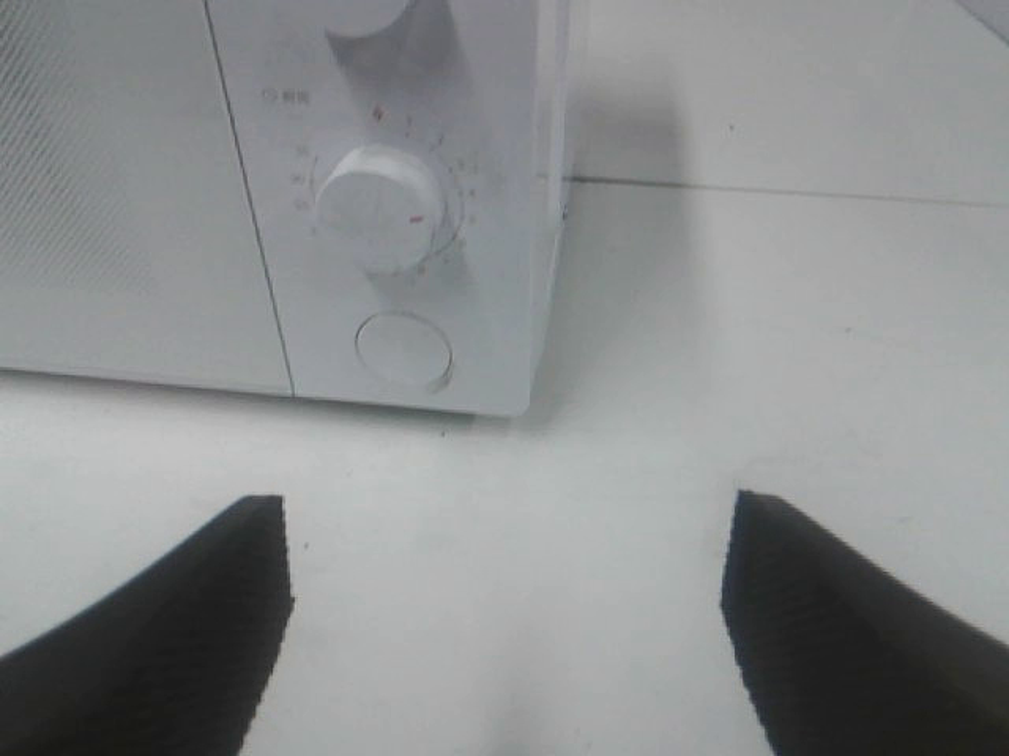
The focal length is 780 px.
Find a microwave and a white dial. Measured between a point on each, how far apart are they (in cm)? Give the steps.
Microwave: at (281, 197), depth ≈ 25.5 cm
White dial: at (380, 205), depth ≈ 23.3 cm
Offset in the image plane ≈ 3.6 cm
Depth offset = 25.5 - 23.3 = 2.2 cm
Total distance = sqrt(offset in the image plane^2 + depth offset^2) = sqrt(3.6^2 + 2.2^2) = 4.2 cm
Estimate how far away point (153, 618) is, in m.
0.082
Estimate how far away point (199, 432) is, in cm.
31.9
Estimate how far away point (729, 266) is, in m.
0.429
